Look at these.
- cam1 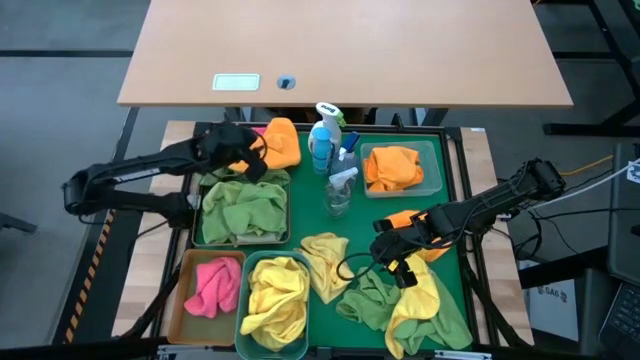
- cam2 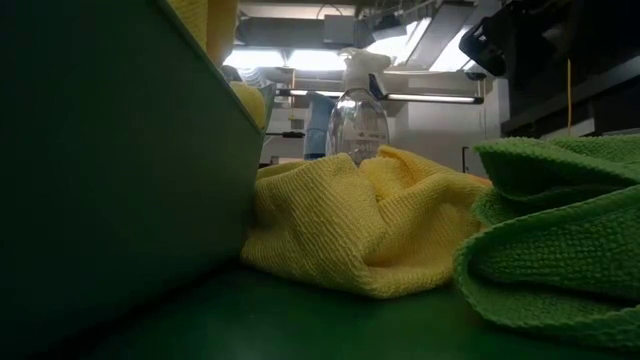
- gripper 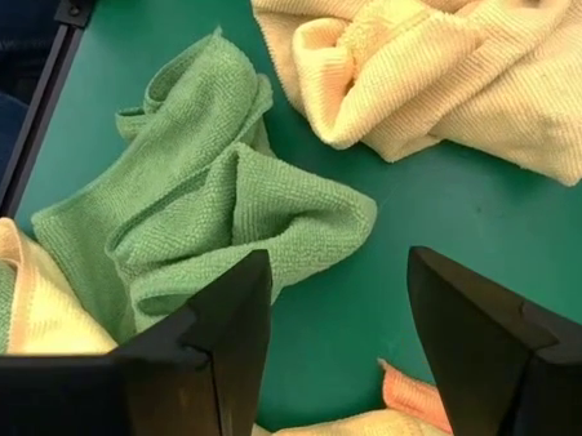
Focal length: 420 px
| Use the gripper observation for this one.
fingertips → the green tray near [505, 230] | 15.8 cm |
